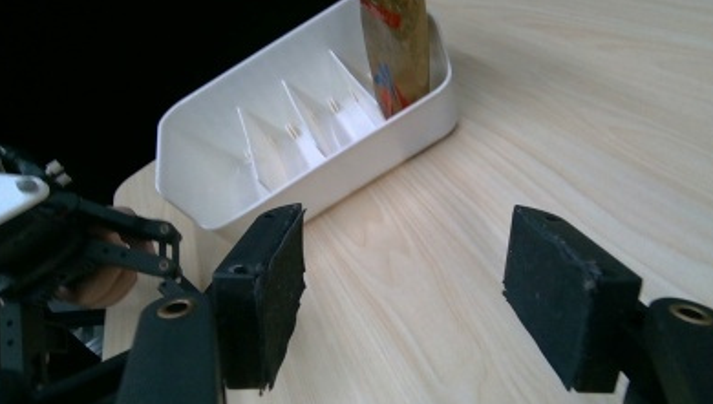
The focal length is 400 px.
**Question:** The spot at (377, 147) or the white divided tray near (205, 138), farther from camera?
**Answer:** The white divided tray near (205, 138)

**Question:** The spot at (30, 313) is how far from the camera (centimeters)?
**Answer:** 21.8 centimeters

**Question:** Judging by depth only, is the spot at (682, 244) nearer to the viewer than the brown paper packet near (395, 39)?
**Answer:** Yes

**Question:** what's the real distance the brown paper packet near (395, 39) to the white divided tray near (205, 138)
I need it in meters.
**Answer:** 0.212 meters

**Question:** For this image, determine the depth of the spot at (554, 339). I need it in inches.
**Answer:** 3.1 inches

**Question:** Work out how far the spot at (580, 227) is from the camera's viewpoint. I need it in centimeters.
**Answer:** 22.9 centimeters

